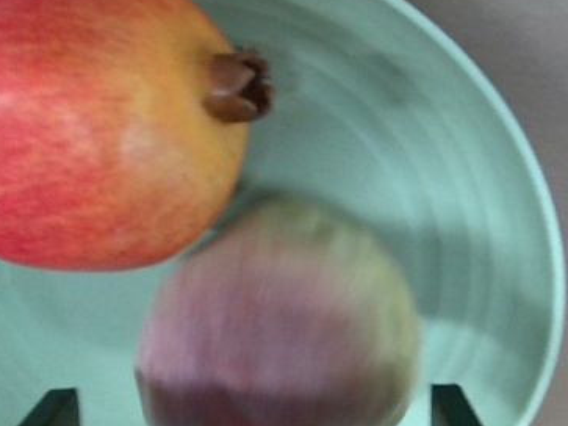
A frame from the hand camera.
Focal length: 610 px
the blurred yellow-green fruit near column 277, row 343 z distance from camera	14.3 centimetres.
closer to viewer the point at column 171, row 301 vs the red-orange fruit near column 75, row 115	The red-orange fruit near column 75, row 115.
the plate near column 449, row 162 depth (from camera)	17.0 centimetres.
the point at column 143, row 184 or the point at column 161, row 274 in front	The point at column 143, row 184.
the point at column 122, row 207 distance to camera	13.5 centimetres.
estimated depth of the point at column 545, row 24	16.3 centimetres.
the point at column 80, row 68 depth value	12.4 centimetres.
